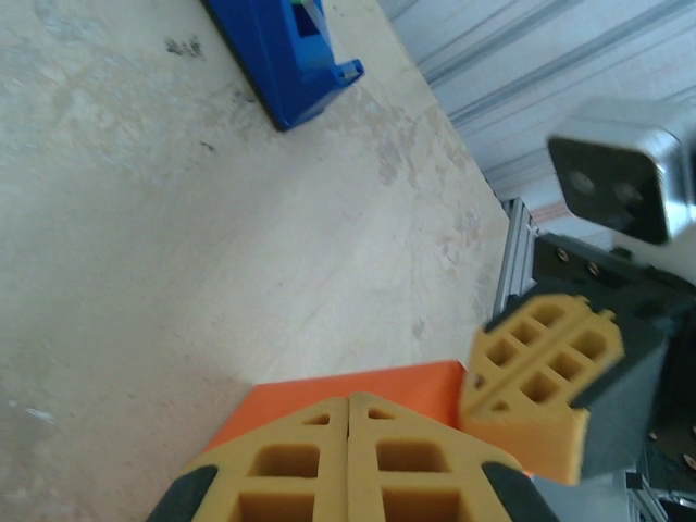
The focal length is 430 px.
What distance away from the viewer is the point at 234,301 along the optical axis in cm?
27.5

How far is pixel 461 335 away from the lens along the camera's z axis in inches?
18.62

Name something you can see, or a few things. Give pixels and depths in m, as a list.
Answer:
- paper [435,381]: 0.171 m
- blue tape dispenser [285,56]: 0.305 m

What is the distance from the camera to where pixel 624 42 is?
52.8 cm

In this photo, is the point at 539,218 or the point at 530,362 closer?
the point at 530,362

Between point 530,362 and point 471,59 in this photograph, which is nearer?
point 530,362

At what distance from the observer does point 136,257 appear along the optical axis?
0.775 feet

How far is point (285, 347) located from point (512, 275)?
0.434 metres

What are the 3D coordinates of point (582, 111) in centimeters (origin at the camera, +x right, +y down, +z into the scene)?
(8.4, -5.2, 14.8)

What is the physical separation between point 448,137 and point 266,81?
32.6cm

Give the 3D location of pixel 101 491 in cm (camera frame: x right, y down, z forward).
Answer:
(-11.4, 11.0, 19.8)

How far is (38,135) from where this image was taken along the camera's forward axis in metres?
0.215

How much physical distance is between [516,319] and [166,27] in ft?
0.949

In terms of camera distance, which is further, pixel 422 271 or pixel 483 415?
pixel 422 271

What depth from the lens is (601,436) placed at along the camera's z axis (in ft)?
0.452

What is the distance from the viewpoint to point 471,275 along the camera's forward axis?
0.526 m

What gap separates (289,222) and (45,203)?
0.159 meters

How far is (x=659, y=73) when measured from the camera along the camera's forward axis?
53.7 centimetres
